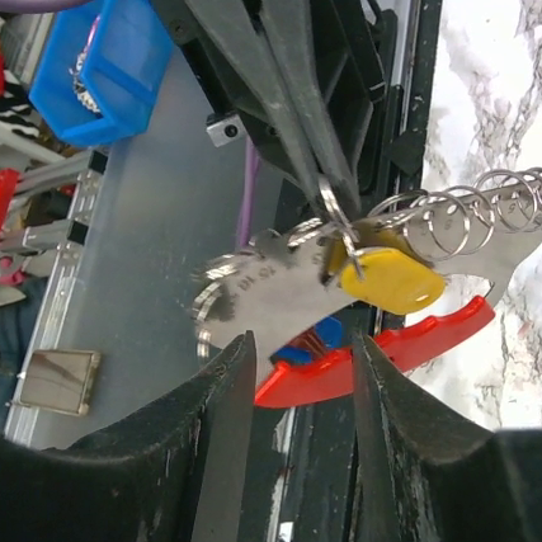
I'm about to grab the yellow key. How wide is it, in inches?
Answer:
0.8
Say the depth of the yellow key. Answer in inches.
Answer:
6.1
